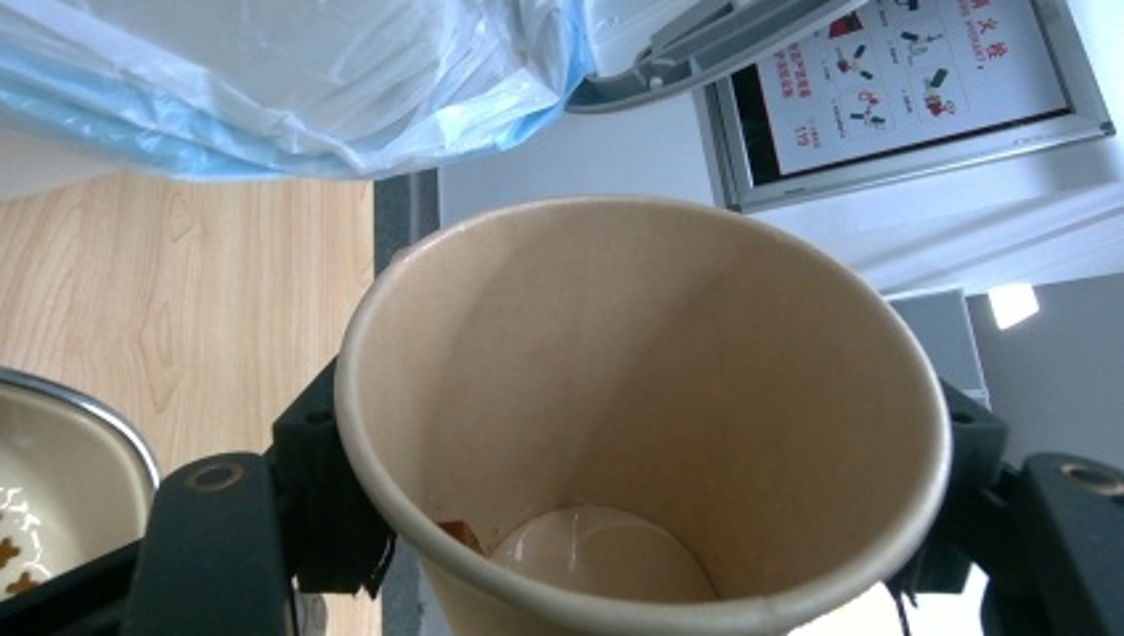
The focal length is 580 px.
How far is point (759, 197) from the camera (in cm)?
138.1
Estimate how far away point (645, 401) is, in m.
0.135
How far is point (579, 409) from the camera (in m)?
0.137
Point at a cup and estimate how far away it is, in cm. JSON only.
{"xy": [648, 409], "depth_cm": 13.6}
